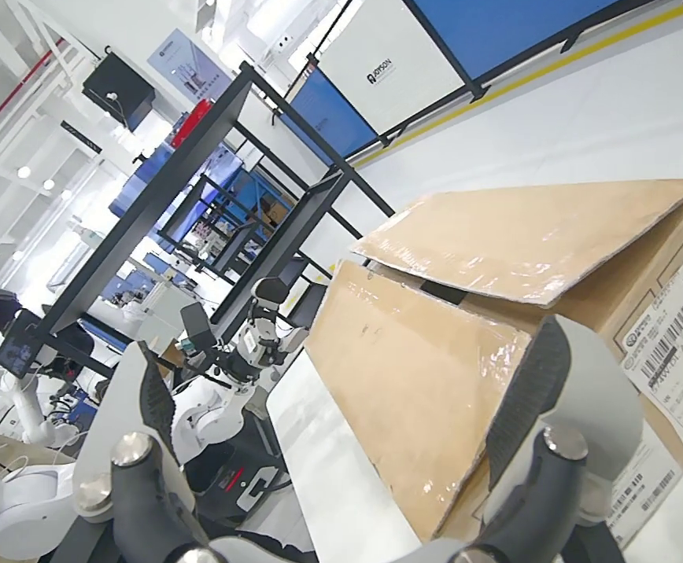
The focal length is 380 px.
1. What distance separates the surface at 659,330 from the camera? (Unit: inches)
7.7
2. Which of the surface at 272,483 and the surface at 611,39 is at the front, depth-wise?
surface at 272,483
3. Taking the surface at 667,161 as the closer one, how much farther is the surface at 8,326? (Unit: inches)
11.2
